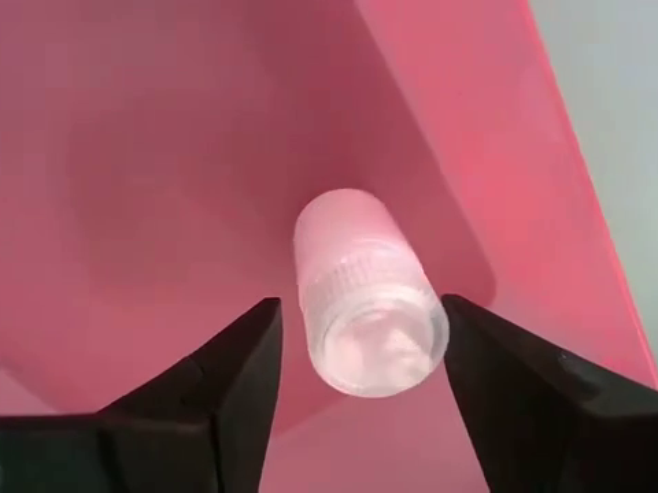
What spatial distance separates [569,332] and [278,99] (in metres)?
0.150

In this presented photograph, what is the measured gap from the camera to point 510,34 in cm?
14.0

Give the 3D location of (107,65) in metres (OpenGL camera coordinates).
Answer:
(-0.065, 0.054, -0.130)

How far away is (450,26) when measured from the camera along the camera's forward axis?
5.41 inches

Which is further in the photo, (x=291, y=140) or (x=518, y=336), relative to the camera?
(x=291, y=140)

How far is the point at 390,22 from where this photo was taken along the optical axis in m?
0.135

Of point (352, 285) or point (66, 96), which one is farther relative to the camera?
point (66, 96)

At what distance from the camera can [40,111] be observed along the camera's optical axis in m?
0.133

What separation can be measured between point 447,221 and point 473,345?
0.080 m

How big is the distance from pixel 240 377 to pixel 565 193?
0.144m

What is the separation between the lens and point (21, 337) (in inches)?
6.23

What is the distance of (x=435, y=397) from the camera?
6.60 inches

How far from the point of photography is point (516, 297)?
0.176m

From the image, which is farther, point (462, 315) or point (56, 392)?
point (56, 392)

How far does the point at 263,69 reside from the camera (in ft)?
0.447

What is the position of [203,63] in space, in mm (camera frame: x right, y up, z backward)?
(-38, 55, -133)

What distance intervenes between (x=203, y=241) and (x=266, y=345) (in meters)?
0.079

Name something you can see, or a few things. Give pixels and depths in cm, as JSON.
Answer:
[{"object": "slim white bottle", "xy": [365, 295], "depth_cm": 9.4}]
